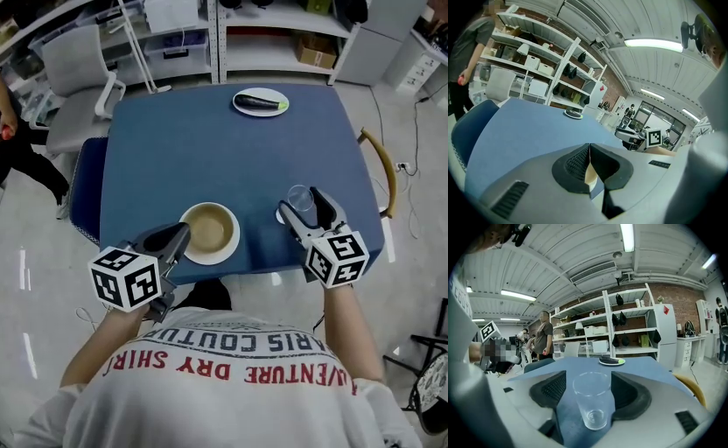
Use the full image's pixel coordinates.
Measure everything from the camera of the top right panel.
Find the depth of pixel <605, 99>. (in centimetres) 325.8 cm
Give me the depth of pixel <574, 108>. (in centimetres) 216.6 cm
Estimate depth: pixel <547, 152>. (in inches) 7.2 in
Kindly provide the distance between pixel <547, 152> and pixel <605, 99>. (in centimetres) 331.4 cm
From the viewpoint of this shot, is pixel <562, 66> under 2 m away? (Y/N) Y
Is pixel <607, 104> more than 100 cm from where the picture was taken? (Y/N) Y
